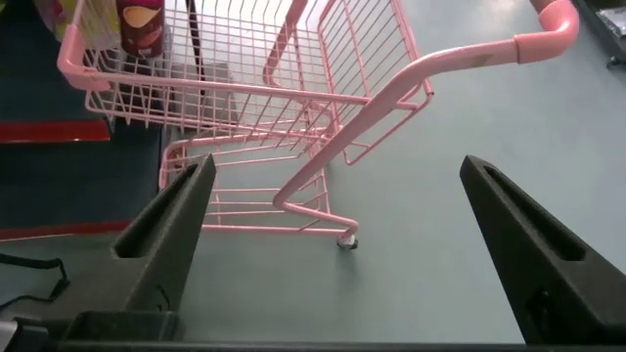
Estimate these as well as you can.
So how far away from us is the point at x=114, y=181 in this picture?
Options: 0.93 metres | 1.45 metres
0.93 metres

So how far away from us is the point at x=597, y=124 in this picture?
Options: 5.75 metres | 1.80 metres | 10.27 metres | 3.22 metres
1.80 metres

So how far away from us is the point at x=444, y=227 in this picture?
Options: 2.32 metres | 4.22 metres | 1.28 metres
1.28 metres

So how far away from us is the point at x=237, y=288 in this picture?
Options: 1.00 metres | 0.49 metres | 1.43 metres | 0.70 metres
1.00 metres

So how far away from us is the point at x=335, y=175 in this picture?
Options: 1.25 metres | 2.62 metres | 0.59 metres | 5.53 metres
1.25 metres

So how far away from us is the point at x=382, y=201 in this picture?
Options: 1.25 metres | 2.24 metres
1.25 metres

